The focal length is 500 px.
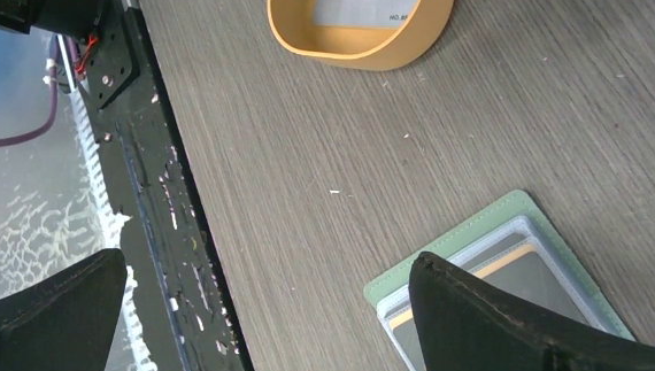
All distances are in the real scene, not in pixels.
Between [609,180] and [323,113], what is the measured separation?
163mm

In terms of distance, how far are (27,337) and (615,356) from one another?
96 millimetres

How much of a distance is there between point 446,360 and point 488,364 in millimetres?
25

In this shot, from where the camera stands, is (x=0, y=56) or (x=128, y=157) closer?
(x=128, y=157)

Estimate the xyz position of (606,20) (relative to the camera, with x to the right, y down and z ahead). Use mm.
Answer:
(125, -74, 240)

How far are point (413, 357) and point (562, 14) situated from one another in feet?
0.61

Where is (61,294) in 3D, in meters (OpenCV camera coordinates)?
(-0.057, 0.024, 0.101)

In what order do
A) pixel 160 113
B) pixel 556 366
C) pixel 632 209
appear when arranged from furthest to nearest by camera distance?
pixel 160 113 > pixel 632 209 > pixel 556 366

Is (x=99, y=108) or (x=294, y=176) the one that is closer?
(x=294, y=176)

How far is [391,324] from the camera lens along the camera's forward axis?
0.887ft

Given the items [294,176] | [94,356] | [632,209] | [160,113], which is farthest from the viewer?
[160,113]

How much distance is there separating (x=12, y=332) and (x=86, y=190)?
0.44 m

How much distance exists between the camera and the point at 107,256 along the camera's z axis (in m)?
0.13

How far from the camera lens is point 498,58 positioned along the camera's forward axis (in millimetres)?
265

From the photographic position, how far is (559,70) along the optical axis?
249mm

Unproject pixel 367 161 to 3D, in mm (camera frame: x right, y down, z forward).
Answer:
(23, -14, 305)

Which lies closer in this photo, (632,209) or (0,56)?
(632,209)

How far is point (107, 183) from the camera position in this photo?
458 mm

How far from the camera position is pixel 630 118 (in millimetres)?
232

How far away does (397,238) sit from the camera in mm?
291

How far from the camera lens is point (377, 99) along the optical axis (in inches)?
11.95

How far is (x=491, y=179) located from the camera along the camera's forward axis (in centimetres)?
26.4

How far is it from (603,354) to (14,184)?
66.0 cm
